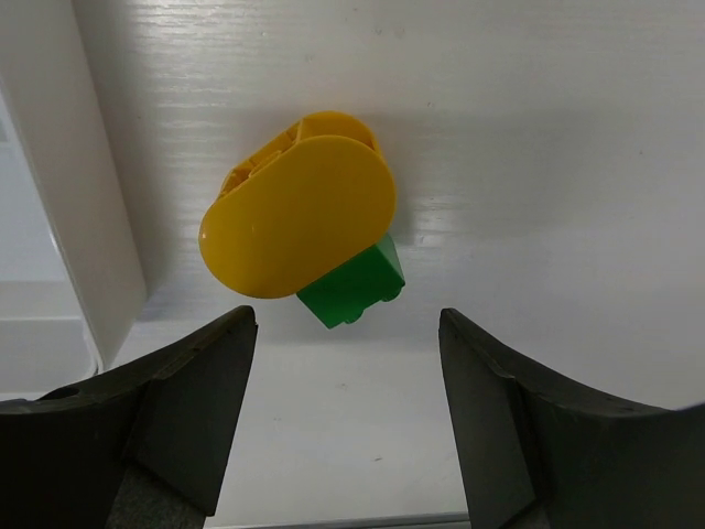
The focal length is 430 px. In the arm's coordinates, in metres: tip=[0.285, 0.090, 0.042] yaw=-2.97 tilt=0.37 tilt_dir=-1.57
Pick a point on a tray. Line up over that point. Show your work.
Tray: at (100, 220)
Spot straight below the gripper: (345, 316)
Error right in the picture ≈ -0.076 m
Error up in the picture ≈ 0.035 m
Picture right, in the arm's axes = (cos(yaw), sin(yaw)) = (cos(-2.97), sin(-2.97)) = (-0.985, -0.171)
Picture up, in the arm's axes = (-sin(yaw), cos(yaw)) = (0.171, -0.985)
Move = error right × picture right + error up × picture up = -0.076 × (-0.985, -0.171) + 0.035 × (0.171, -0.985) = (0.081, -0.021) m
Goal = tip + move = (0.285, 0.090) + (0.081, -0.021) = (0.366, 0.069) m
Length of the move = √(0.081² + (-0.021)²) = 0.084 m
Lined up to begin with (within 0.02 m)? 0.084 ≥ 0.02, so no
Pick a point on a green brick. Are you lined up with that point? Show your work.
Green brick: at (355, 289)
Spot straight below the gripper: (345, 316)
Error right in the picture ≈ 0.003 m
Error up in the picture ≈ 0.012 m
Picture right, in the arm's axes = (cos(yaw), sin(yaw)) = (cos(-2.97), sin(-2.97)) = (-0.985, -0.171)
Picture up, in the arm's axes = (-sin(yaw), cos(yaw)) = (0.171, -0.985)
Move = error right × picture right + error up × picture up = 0.003 × (-0.985, -0.171) + 0.012 × (0.171, -0.985) = (-0.001, -0.012) m
Goal = tip + move = (0.285, 0.090) + (-0.001, -0.012) = (0.284, 0.078) m
Length of the move = √((-0.001)² + (-0.012)²) = 0.012 m
Lined up (within 0.02 m)? 0.012 < 0.02, so yes
